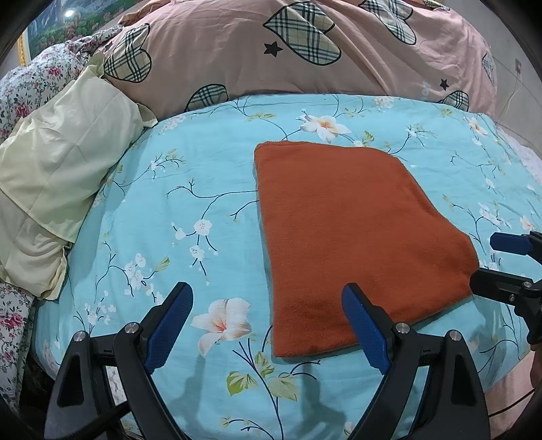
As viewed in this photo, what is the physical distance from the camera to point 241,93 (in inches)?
18.57

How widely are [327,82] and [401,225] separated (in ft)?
1.458

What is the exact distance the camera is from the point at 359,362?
152mm

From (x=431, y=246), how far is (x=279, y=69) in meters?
0.502

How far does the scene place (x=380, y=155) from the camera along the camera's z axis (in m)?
0.293

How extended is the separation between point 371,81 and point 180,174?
54.2 centimetres

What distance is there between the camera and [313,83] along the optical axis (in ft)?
1.453

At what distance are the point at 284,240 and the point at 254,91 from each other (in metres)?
0.451

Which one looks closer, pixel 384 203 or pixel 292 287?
pixel 292 287

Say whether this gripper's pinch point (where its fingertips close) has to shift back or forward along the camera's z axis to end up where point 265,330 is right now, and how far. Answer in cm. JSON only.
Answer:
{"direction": "forward", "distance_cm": 5.5}

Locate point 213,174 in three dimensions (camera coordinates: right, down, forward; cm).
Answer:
(-9.2, -9.2, 34.8)

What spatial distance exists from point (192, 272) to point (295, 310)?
0.134 metres

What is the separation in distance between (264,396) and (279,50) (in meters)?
0.623

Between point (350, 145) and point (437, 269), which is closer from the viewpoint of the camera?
point (437, 269)

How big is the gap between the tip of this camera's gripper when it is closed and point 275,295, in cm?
6.1

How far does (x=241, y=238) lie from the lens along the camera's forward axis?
262 millimetres

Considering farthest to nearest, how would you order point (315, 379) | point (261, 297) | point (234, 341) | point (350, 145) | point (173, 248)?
1. point (350, 145)
2. point (173, 248)
3. point (261, 297)
4. point (234, 341)
5. point (315, 379)

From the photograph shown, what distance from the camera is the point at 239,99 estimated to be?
47.0 centimetres

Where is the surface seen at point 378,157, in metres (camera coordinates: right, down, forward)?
(0.181, -0.113, 0.290)

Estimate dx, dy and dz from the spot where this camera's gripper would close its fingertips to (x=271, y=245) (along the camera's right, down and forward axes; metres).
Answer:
(0.005, -0.016, 0.085)

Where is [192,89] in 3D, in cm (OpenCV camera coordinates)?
(-20.1, -37.3, 45.0)

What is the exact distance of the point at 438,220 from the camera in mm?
196

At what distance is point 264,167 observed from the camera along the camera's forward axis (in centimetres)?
29.6

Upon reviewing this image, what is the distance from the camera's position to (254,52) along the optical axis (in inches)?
14.84

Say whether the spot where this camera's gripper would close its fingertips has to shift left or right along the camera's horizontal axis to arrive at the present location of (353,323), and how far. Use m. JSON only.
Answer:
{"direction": "right", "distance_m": 0.045}

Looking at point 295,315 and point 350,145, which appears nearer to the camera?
point 295,315

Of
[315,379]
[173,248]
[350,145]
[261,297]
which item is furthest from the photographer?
[350,145]
